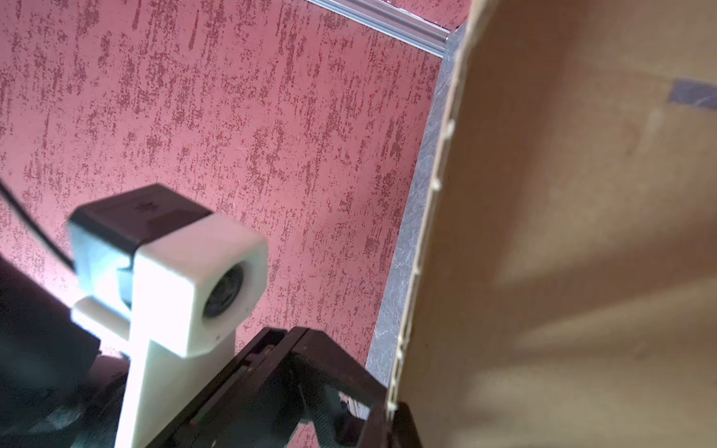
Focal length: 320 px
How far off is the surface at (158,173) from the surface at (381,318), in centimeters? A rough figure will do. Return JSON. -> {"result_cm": 49}
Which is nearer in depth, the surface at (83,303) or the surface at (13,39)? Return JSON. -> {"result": "surface at (83,303)"}
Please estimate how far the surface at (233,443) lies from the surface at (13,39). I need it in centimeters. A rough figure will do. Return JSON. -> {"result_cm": 76}
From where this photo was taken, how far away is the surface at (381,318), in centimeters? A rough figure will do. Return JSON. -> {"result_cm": 64}
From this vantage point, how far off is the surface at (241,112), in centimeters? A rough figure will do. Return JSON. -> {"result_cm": 64}
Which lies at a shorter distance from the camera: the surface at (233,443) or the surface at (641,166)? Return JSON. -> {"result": "surface at (641,166)"}
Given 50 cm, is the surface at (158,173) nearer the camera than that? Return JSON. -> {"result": false}
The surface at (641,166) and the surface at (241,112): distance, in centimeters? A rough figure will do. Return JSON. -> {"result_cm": 66}
